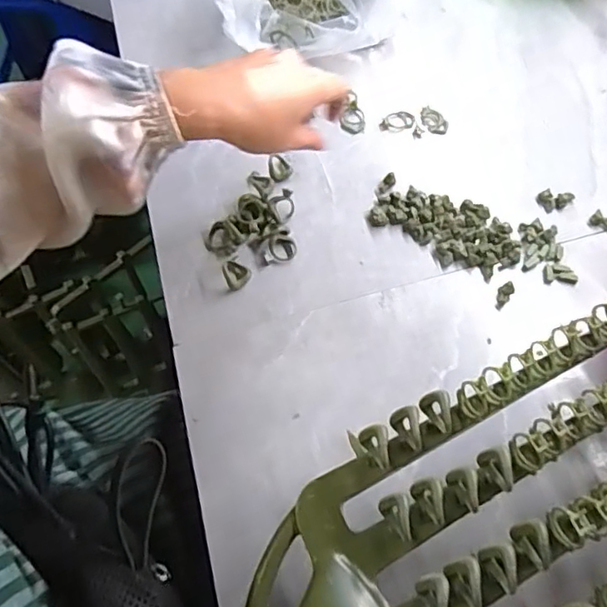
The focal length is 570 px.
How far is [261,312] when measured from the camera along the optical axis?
0.460m

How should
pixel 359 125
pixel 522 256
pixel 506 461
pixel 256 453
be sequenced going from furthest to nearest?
pixel 359 125 → pixel 522 256 → pixel 256 453 → pixel 506 461

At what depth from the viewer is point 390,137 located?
0.554m

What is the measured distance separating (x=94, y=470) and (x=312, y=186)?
0.970 ft

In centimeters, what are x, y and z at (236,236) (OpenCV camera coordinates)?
(-5.6, -5.9, 49.0)

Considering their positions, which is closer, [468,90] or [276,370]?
[276,370]

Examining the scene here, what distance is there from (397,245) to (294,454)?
0.645 feet

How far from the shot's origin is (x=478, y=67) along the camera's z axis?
1.989 feet

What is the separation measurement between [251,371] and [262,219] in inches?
5.40

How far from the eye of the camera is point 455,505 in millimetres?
337

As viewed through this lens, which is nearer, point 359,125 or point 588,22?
point 359,125

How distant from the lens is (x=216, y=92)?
34.4 centimetres

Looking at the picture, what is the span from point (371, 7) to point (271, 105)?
0.252 meters

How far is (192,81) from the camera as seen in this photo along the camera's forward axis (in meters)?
0.341

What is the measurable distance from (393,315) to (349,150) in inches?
7.34

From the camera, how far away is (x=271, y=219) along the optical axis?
49.8 cm

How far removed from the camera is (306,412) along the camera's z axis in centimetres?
42.3

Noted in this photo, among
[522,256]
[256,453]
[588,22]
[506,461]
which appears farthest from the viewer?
[588,22]

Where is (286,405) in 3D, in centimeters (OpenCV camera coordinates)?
(-1.1, 7.2, 42.5)

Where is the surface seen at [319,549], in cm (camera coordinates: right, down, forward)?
(1.0, 13.5, 33.2)

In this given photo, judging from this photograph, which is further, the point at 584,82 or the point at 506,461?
the point at 584,82

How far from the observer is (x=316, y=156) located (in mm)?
541

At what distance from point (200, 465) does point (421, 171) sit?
0.323 metres
